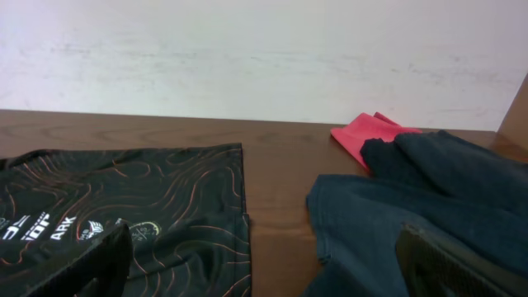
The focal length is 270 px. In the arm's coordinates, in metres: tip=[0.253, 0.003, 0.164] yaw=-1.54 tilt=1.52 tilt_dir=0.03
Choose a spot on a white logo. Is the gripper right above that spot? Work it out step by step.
White logo: at (41, 223)
Spot straight below the gripper: below the image
Error right in the image ≈ -0.269 m
Error up in the image ≈ 0.177 m
Image right, in the arm's axes = (cos(yaw), sin(yaw)) = (cos(-1.54), sin(-1.54)) = (0.031, -1.000)
Image up, in the arm's axes = (-sin(yaw), cos(yaw)) = (1.000, 0.031)
Move = error right * image right + error up * image up = -0.269 * (0.031, -1.000) + 0.177 * (1.000, 0.031) = (0.169, 0.274) m
Target = tip + move = (0.253, 0.003) + (0.169, 0.274) = (0.422, 0.277) m
Distance to move = sqrt(0.169^2 + 0.274^2) = 0.322 m
Lined up (within 0.02 m)? 0.322 >= 0.02, so no
